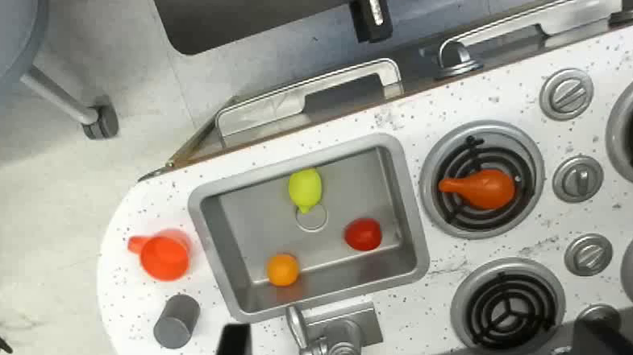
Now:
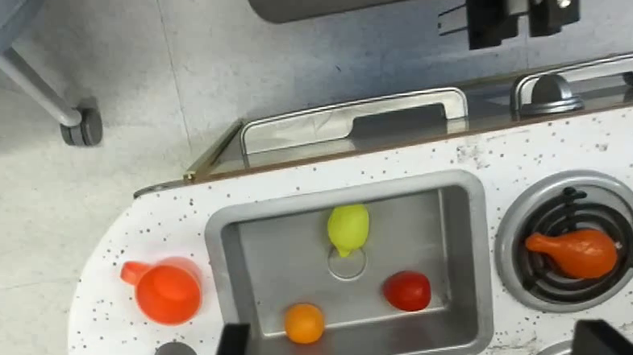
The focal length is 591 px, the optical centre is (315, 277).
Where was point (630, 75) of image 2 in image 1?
[538, 26]
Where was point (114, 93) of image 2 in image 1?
[123, 89]
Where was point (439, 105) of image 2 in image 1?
[376, 75]
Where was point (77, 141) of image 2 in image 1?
[98, 135]
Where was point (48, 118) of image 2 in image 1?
[71, 119]
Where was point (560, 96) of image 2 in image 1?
[460, 59]
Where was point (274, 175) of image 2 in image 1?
[234, 155]
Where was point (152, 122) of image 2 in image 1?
[159, 109]
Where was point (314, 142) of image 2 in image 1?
[275, 119]
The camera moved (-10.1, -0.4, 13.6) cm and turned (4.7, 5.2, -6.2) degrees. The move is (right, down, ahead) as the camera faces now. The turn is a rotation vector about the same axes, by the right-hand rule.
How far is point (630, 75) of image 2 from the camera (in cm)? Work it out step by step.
Same point in image 1: (538, 26)
Lens distortion: small
Without the rotation = (538, 26) rotated by (-4.7, -5.2, 6.2) degrees = (495, 109)
Shift in x = 495 - 630 = -135 px
Pixels from centre = 495 - 315 = 180 px
Depth = (focal length * move right - pixels from centre * move ahead) / shift = (591 * (-10.1) - 180 * 13.6) / (-135) = (-5969.1 - 2448) / (-135) = -8417.1 / (-135) = 62.3 cm
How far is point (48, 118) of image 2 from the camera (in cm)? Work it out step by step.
Same point in image 1: (71, 119)
Lens distortion: small
Without the rotation = (71, 119) rotated by (-4.7, -5.2, 6.2) degrees = (28, 136)
Shift in x = 28 - 48 = -20 px
Pixels from centre = 28 - 315 = -287 px
Depth = (focal length * move right - pixels from centre * move ahead) / shift = (591 * (-10.1) - (-287) * 13.6) / (-20) = (-5969.1 - (-3903.2)) / (-20) = -2065.9 / (-20) = 103.3 cm
